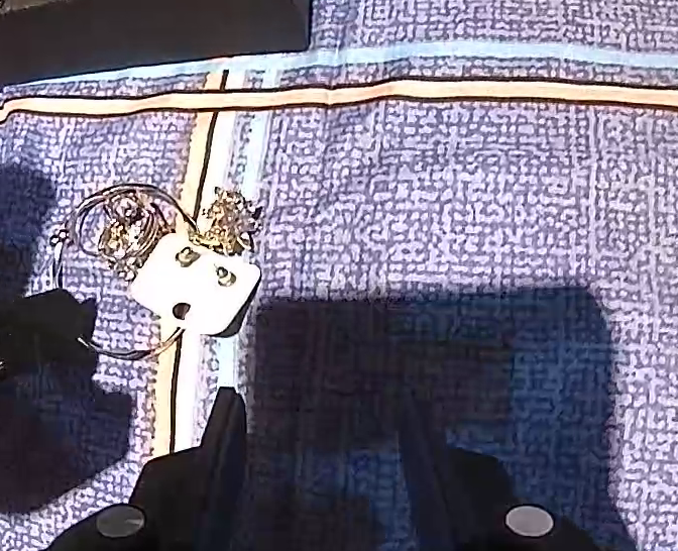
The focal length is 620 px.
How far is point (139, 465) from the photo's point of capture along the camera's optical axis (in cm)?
16.3

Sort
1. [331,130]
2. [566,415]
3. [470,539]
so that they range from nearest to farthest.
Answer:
[470,539]
[566,415]
[331,130]

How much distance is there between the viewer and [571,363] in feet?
0.475

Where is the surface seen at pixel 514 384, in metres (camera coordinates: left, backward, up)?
(-0.043, -0.147, -0.027)

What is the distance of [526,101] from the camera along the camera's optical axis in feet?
0.527

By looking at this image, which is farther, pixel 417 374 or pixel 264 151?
pixel 264 151

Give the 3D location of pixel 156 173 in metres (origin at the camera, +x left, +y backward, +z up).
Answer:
(0.055, -0.181, 0.031)

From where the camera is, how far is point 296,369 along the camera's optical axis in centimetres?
16.0

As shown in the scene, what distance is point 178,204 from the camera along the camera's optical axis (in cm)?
17.4

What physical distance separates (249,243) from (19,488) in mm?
105

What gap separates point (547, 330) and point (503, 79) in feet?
0.230

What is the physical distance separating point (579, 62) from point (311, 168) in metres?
0.083

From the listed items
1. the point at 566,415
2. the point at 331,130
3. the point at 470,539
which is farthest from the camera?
the point at 331,130

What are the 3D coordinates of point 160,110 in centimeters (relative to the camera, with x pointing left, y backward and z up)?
(5.5, -18.3, 5.1)

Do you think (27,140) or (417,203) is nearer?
(417,203)

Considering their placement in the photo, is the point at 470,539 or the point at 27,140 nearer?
the point at 470,539

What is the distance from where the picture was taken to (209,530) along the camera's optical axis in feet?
0.261

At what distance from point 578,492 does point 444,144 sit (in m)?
0.097

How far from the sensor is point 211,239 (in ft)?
0.557

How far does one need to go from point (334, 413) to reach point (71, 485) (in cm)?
8.3

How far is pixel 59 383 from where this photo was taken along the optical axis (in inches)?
6.74

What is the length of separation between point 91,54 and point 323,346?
11.8cm

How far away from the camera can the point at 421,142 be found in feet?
0.543
